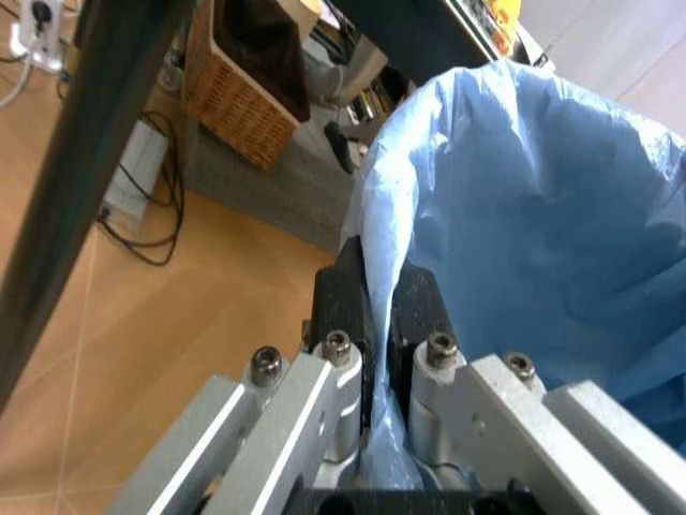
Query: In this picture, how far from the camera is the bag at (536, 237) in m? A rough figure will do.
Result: Approx. 0.18 m
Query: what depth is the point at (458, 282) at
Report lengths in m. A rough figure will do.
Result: Approx. 0.19 m
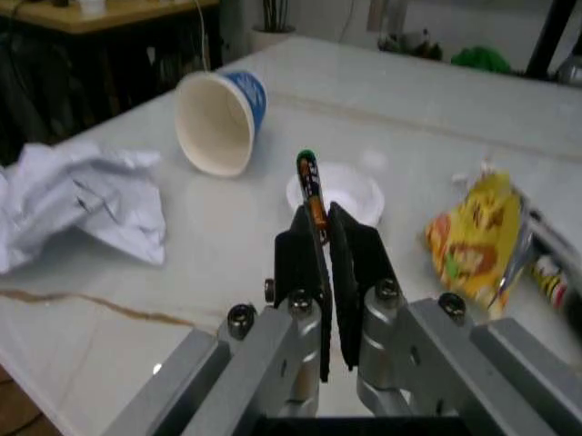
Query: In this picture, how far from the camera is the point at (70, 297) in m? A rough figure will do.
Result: Approx. 0.22 m
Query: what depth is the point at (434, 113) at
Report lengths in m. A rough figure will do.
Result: Approx. 0.47 m
